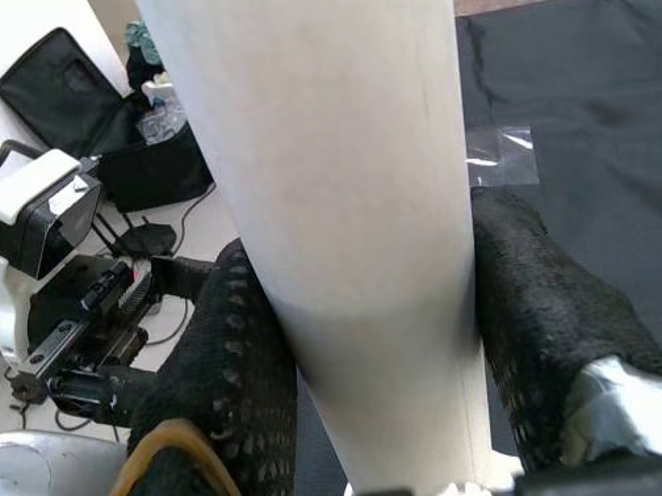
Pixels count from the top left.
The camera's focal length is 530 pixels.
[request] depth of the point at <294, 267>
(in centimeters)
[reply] 6.6 centimeters
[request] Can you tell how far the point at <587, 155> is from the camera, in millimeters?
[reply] 360 millimeters
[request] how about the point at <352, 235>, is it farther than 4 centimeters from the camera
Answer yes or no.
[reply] Yes
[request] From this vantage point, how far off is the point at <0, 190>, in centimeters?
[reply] 19.7 centimeters
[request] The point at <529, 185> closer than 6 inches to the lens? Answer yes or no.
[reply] No
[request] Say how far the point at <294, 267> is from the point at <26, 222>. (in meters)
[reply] 0.167 meters
